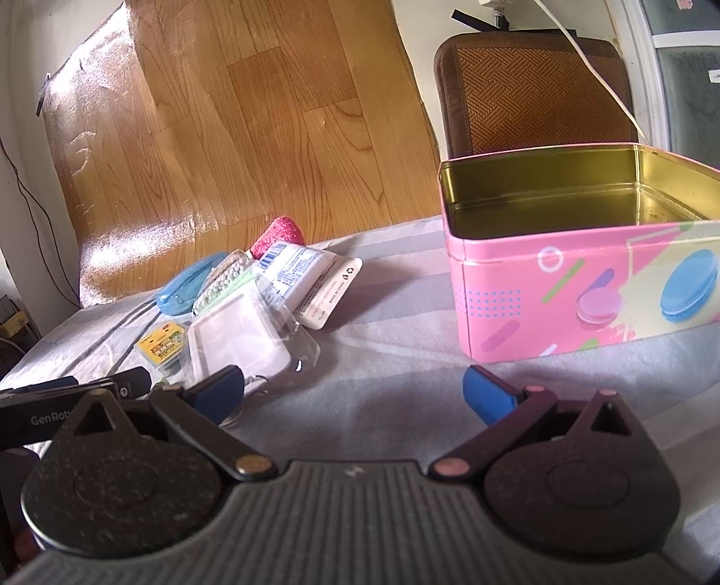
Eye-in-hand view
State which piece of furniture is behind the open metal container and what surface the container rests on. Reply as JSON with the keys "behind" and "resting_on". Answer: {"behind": "brown chair with a woven-look backrest", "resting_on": "table or surface covered with a grey cloth"}
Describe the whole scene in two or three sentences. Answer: A black gripper with blue pads on its fingertips reaches over a surface covered with a grey striped cloth. A cluster of small packaged items lies on the left, and an open pink tin with a gold-coloured interior and macaron-like designs stands on the right. Behind them are a wood-patterned panel and a brown chair.
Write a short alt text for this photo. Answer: Gripper facing a pink tin and small items
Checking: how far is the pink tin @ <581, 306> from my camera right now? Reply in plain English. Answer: The image puts the pink tin @ <581, 306> at a depth of 0.142 meters.
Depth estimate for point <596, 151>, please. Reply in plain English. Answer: The estimated depth of point <596, 151> from the camera is 0.335 meters.
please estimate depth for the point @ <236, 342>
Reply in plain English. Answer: Seen from the camera, the point @ <236, 342> lies at a depth of 0.228 meters.
